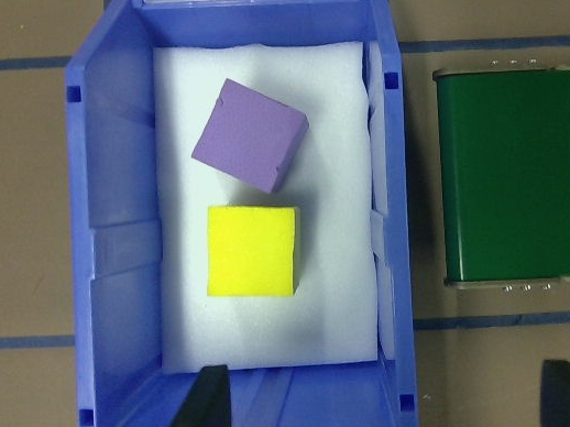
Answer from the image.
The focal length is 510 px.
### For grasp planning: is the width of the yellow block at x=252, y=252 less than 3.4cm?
No

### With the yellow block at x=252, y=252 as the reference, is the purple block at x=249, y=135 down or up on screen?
up

